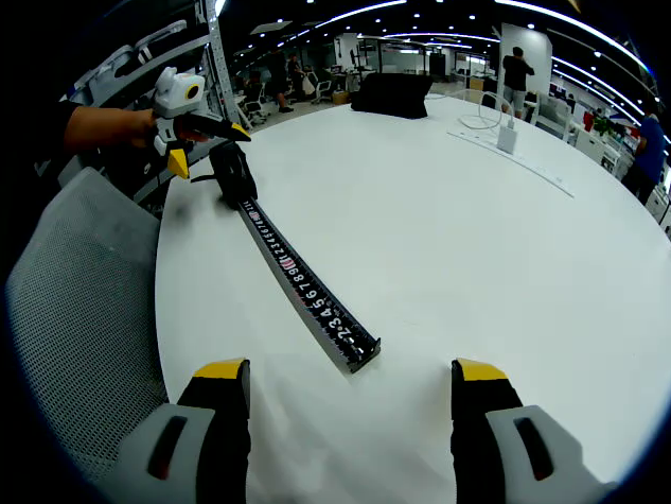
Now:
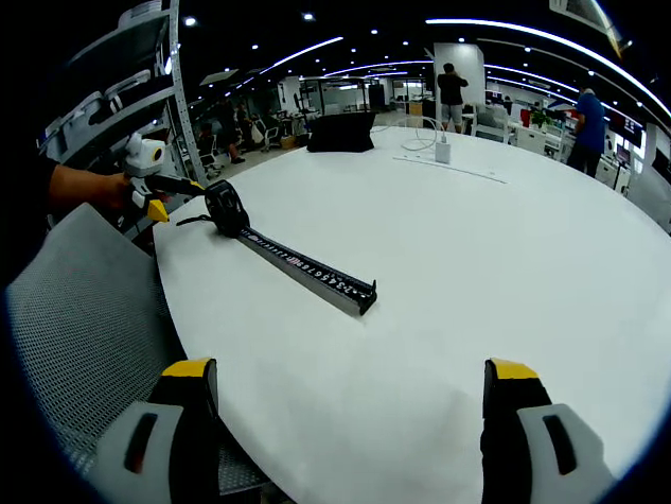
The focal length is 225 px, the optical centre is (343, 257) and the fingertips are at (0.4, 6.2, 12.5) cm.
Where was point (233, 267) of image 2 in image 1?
[225, 251]
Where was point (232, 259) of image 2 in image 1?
[229, 237]
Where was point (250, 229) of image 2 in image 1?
[255, 202]
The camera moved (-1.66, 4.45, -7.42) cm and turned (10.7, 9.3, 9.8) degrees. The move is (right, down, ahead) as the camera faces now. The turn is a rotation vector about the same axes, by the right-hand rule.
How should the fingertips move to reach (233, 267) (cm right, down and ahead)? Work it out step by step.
Same point in image 1: (225, 251)
Lens distortion: small
With the camera's turn undone = (225, 251) rotated by (-10.7, -9.3, -9.8) degrees = (175, 321)
Parallax in x = 175 − 233 = -58 px
Pixels from centre = 175 − 343 = -168 px
Depth = (focal length × move right − pixels from centre × move ahead) ÷ parallax = (225 × (-1.66) − (-168) × (-7.42)) ÷ (-58) = (-373.5 − 1246.56) ÷ (-58) = -1620.06 ÷ (-58) = 27.9 cm
Right of the camera ≈ -14.9 cm
Down from the camera ≈ 1.4 cm
Offset = (right, down, depth) − fingertips = (-14.9, 1.4, 27.9) − (0.4, 6.2, 12.5) = (-15.3, -4.8, 15.4) cm
Is that point where the fingertips would close? no
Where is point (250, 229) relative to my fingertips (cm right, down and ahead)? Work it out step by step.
Same point in image 1: (255, 202)
Lens distortion: small
With the camera's turn undone = (255, 202) rotated by (-10.7, -9.3, -9.8) degrees = (207, 262)
Parallax in x = 207 − 250 = -43 px
Pixels from centre = 207 − 343 = -136 px
Depth = (focal length × move right − pixels from centre × move ahead) ÷ parallax = (225 × (-1.66) − (-136) × (-7.42)) ÷ (-43) = (-373.5 − 1009.12) ÷ (-43) = -1382.62 ÷ (-43) = 32.2 cm
Right of the camera ≈ -14.2 cm
Down from the camera ≈ -4.2 cm
Offset = (right, down, depth) − fingertips = (-14.2, -4.2, 32.2) − (0.4, 6.2, 12.5) = (-14.6, -10.4, 19.7) cm
Is that point where the fingertips would close? no
